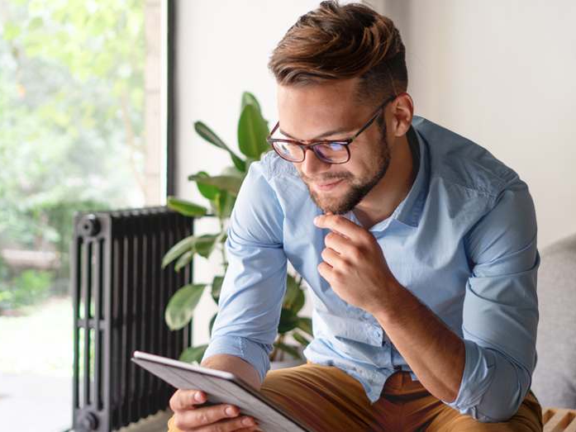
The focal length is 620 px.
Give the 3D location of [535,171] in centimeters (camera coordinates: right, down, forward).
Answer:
(105, -19, 266)

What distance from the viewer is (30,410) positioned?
8.26 feet

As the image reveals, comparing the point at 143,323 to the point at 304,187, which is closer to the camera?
the point at 304,187

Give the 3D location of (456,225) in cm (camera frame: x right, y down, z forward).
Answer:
(31, 2, 115)

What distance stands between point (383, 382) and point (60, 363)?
2.26 metres

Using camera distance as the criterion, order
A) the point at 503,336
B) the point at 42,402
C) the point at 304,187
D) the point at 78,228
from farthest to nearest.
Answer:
the point at 42,402 > the point at 78,228 > the point at 304,187 > the point at 503,336

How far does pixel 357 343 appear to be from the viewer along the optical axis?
1.32 m

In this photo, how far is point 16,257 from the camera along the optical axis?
336cm

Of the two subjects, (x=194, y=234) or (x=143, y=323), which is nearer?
(x=143, y=323)

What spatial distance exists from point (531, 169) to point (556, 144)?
0.14 m

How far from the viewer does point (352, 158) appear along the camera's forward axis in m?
1.11

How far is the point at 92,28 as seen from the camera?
296 centimetres

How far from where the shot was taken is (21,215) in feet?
10.9

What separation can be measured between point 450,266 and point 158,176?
6.20 ft

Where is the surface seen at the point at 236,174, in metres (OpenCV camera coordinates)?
(-0.17, -0.14, 2.07)

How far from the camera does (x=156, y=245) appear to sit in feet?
7.60

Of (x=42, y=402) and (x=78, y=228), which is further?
(x=42, y=402)

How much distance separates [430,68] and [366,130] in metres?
1.89

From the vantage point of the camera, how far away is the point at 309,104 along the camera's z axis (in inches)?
42.5

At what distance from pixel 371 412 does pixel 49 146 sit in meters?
2.70

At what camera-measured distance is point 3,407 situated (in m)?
2.49

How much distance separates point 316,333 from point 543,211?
162cm

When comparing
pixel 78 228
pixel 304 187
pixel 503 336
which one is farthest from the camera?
pixel 78 228
